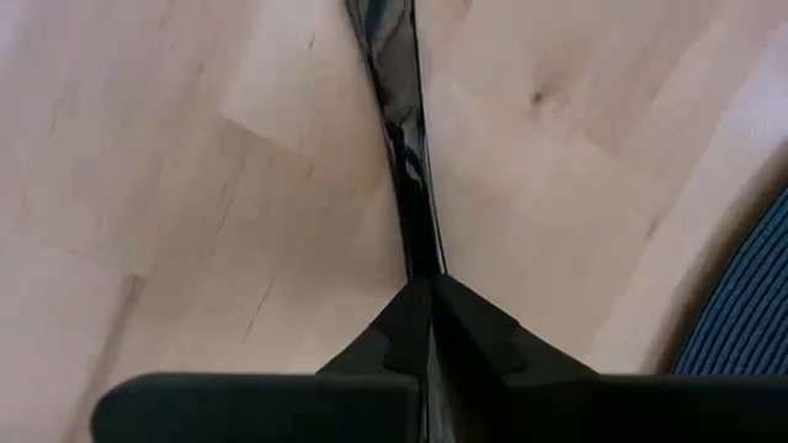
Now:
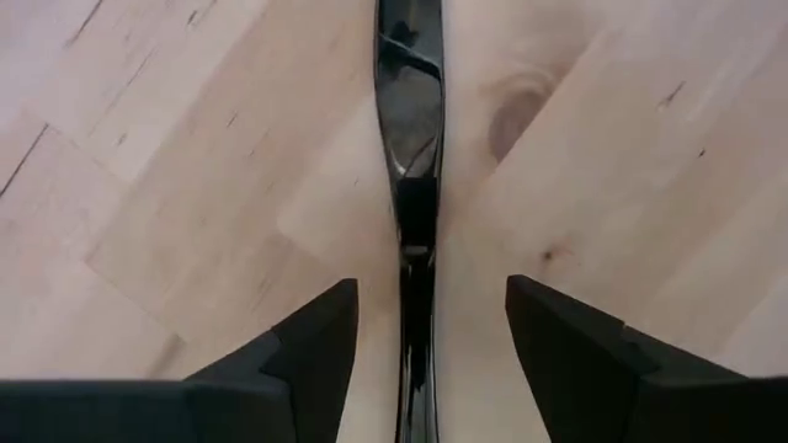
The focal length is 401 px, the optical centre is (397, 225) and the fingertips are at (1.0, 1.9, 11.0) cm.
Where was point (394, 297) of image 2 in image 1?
[382, 170]
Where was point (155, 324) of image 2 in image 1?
[100, 267]
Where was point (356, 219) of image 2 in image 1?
[321, 88]
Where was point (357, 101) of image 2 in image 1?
out of view
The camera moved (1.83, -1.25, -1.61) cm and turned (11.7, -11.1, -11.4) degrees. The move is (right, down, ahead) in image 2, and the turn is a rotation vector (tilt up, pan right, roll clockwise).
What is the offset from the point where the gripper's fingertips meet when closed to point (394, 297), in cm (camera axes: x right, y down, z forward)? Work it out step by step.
Match in image 1: (382, 170)
Lens distortion: small
Without the rotation = (382, 170) rotated by (-11.7, 11.1, 11.4) degrees = (463, 258)
Shift in x = 463 - 394 = 69 px
Pixels from centre = 463 - 397 = 66 px
Depth = (focal length × move right - pixels from centre × move ahead) / shift = (401 × 1.83 - 66 × (-1.61)) / 69 = (733.83 - (-106.26)) / 69 = 840.09 / 69 = 12.2 cm
Right of the camera = (x - centre x) × depth / focal length = (394 - 397) × 12.2 / 401 = -0.1 cm
Down from the camera = (y - centre y) × depth / focal length = (297 - 225) × 12.2 / 401 = 2.2 cm
Offset = (right, down, depth) - fingertips = (-0.1, 2.2, 12.2) - (1.0, 1.9, 11.0) = (-1.1, 0.3, 1.2) cm
Would the fingertips close on that exact spot? maybe
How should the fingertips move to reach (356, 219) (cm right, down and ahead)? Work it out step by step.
Match in image 1: (321, 88)
Lens distortion: small
Without the rotation = (321, 88) rotated by (-11.7, 11.1, 11.4) degrees = (420, 171)
Shift in x = 420 - 356 = 64 px
Pixels from centre = 420 - 397 = 23 px
Depth = (focal length × move right - pixels from centre × move ahead) / shift = (401 × 1.83 - 23 × (-1.61)) / 64 = (733.83 - (-37.03)) / 64 = 770.86 / 64 = 12.0 cm
Right of the camera = (x - centre x) × depth / focal length = (356 - 397) × 12.0 / 401 = -1.2 cm
Down from the camera = (y - centre y) × depth / focal length = (219 - 225) × 12.0 / 401 = -0.2 cm
Offset = (right, down, depth) - fingertips = (-1.2, -0.2, 12.0) - (1.0, 1.9, 11.0) = (-2.2, -2.1, 1.0) cm
Would the fingertips close on that exact spot? no
